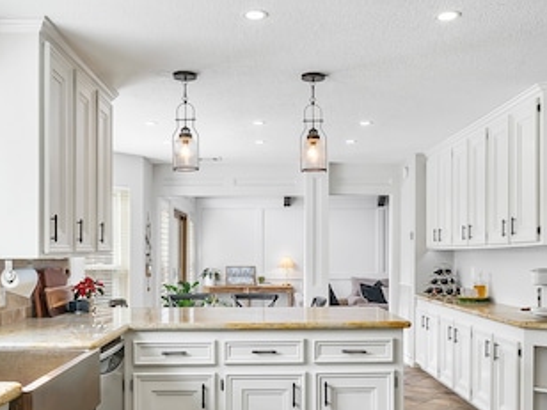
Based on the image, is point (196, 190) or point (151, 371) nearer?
point (151, 371)

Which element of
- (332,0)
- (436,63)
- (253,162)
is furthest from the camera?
(253,162)

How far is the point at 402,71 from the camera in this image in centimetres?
383

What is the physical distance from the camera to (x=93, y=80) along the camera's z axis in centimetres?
378

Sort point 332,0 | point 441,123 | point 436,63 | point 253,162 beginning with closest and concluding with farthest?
point 332,0
point 436,63
point 441,123
point 253,162

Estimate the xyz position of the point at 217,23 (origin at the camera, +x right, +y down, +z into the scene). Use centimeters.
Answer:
(-27, -87, 301)

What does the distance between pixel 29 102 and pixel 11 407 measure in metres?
1.67

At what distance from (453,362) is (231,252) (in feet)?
19.8

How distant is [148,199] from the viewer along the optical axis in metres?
7.16

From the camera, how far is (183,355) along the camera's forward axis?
3.11 metres

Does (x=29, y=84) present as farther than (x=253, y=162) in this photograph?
No

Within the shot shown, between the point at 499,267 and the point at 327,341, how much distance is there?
290 cm

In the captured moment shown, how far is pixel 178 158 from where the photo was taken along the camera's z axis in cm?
339

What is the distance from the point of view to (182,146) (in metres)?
3.38

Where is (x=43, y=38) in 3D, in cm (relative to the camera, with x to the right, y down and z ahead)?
(-112, -80, 298)

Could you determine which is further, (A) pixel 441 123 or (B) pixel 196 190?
(B) pixel 196 190

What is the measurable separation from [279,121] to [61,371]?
11.5 ft

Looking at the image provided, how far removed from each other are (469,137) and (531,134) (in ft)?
3.86

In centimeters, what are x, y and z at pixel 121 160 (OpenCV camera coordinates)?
(-172, -49, 689)

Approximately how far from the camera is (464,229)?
5.40 m

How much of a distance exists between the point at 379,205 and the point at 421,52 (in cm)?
737

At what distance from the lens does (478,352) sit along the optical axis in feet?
15.4

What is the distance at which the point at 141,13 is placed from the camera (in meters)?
2.88
